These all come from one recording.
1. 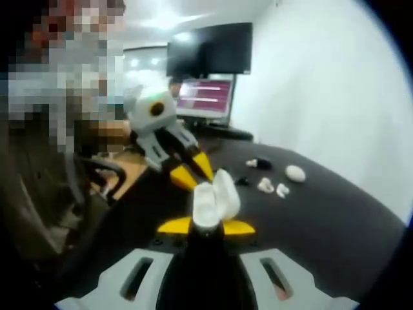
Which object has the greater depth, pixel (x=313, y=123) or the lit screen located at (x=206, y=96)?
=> the lit screen located at (x=206, y=96)
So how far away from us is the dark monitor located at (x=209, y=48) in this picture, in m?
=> around 0.671 meters
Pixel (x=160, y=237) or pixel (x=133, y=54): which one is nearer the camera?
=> pixel (x=160, y=237)
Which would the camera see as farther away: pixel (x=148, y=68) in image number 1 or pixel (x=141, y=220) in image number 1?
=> pixel (x=148, y=68) in image number 1
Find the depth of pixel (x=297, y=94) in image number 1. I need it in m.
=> around 0.700 meters
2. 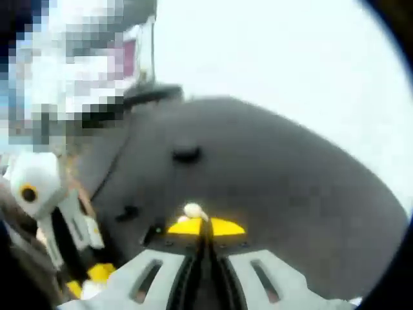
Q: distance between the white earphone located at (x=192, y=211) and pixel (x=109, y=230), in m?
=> around 0.124 meters
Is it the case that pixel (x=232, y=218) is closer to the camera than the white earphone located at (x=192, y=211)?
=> no
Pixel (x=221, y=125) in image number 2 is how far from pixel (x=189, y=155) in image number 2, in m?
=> around 0.169 meters
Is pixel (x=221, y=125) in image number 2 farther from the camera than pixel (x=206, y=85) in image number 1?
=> no
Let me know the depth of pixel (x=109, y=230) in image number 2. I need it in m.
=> around 0.125 meters
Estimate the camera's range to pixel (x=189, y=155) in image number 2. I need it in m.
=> around 0.243 meters
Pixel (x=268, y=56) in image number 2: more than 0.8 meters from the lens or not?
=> no
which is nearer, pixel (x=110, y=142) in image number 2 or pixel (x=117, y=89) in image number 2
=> pixel (x=110, y=142) in image number 2
